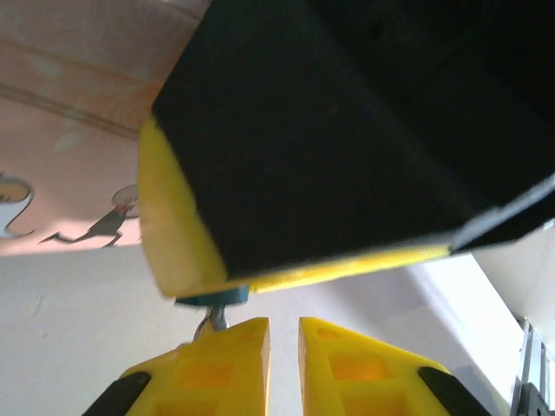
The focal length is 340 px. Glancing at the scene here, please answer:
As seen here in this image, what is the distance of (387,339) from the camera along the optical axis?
0.25 meters

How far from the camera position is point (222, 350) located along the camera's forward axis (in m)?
0.07

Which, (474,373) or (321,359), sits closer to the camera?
(321,359)

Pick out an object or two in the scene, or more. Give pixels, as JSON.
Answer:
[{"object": "padlock", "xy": [213, 300]}]

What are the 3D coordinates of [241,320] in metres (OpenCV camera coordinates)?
(-0.018, 0.055, 0.167)

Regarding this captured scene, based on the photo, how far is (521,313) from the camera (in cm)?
56.6

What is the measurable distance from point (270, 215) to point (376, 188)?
0.01m

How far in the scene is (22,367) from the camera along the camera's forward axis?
4.02 inches

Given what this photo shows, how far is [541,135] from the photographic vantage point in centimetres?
3.2

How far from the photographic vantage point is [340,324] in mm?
219

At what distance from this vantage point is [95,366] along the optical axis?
11.5 cm

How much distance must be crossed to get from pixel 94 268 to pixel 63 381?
41 mm

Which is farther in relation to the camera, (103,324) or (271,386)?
(271,386)

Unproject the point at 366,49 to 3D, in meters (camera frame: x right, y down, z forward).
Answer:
(0.011, -0.019, 0.041)

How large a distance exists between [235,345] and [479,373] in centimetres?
34.6

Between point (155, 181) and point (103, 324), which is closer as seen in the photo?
point (155, 181)

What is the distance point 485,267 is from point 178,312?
60.0 cm

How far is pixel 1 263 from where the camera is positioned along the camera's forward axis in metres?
0.11
